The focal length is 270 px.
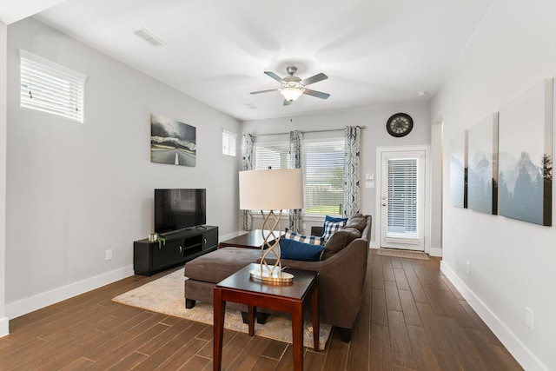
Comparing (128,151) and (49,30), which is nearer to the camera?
(49,30)

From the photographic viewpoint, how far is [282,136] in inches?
256

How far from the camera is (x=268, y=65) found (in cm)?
370

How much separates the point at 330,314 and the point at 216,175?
165 inches

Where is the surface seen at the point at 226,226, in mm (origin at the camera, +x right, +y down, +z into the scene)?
(-1169, 923, 6156)

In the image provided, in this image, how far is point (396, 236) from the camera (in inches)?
219

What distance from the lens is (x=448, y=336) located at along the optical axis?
2314 millimetres

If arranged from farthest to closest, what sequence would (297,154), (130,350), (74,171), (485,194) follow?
(297,154) → (74,171) → (485,194) → (130,350)

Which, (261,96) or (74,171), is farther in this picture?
(261,96)

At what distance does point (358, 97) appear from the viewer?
16.6 feet

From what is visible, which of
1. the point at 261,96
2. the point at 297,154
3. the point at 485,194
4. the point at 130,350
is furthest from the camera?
the point at 297,154

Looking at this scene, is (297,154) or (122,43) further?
(297,154)

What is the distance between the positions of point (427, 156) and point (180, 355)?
5232mm

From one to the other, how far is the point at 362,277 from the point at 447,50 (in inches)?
116

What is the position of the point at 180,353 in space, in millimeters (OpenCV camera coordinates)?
(-732, 1256, 2039)

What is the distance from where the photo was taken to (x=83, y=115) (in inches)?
126

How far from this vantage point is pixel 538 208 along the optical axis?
5.64 ft

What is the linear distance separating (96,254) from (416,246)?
17.8ft

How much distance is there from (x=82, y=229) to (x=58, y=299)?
753mm

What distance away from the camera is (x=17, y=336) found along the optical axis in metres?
2.23

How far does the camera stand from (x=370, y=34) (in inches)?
115

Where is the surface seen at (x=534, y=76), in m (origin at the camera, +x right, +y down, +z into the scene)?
(1.71, -0.73, 1.81)

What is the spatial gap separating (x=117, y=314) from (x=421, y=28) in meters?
4.20
